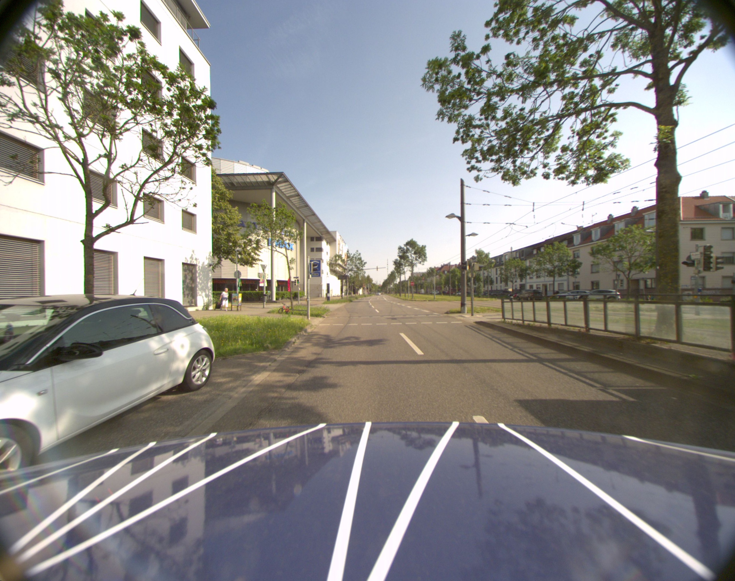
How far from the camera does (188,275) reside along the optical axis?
17.3 m

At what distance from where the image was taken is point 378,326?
1196cm

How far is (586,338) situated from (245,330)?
9834 millimetres

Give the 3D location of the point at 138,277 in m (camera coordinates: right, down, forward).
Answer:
(-12.06, -0.85, 13.49)

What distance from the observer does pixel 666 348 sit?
4.57 m

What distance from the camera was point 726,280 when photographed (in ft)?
105

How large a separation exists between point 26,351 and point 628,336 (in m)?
8.99

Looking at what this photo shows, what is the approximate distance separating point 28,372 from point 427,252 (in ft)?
138

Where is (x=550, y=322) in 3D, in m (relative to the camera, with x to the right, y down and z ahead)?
(5.43, 0.89, 7.73)

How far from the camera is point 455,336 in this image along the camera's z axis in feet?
29.9

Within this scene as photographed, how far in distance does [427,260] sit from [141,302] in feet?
119

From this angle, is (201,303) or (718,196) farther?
(718,196)

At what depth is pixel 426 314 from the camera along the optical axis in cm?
1764

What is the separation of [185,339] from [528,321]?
31.3ft

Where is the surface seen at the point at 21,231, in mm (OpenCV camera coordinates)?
(-12268, -2175, 9124)

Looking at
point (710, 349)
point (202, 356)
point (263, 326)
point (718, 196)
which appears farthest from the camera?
point (718, 196)

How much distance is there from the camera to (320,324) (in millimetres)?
13571

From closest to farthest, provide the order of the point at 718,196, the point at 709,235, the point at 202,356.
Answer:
the point at 202,356, the point at 709,235, the point at 718,196

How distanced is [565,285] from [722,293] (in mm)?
20350

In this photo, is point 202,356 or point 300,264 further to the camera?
point 300,264

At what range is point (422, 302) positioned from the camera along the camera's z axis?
1297 inches

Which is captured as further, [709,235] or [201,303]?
[709,235]

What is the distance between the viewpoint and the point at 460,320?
13.4 m
